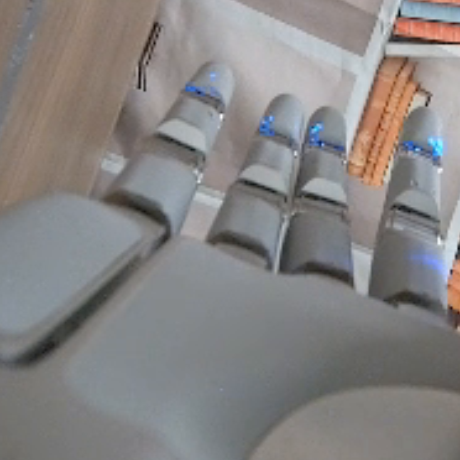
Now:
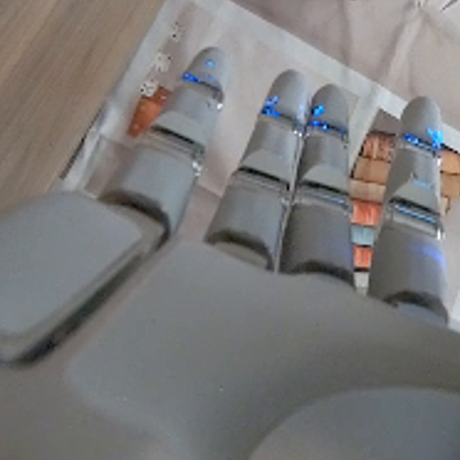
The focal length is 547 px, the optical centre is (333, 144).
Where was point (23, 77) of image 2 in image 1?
out of view
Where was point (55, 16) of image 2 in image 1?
out of view
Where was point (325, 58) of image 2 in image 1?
out of view
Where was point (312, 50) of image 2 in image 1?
out of view
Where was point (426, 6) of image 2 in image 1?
out of view
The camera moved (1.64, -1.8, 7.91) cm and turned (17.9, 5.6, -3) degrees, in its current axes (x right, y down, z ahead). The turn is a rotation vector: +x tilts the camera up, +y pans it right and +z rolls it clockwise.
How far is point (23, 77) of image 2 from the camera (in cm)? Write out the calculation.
In image 1: out of view, so can't triangulate
Depth by eye: about 29.0 cm
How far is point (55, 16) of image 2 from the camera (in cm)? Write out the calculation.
In image 1: out of view, so can't triangulate
Depth by eye: about 29.3 cm
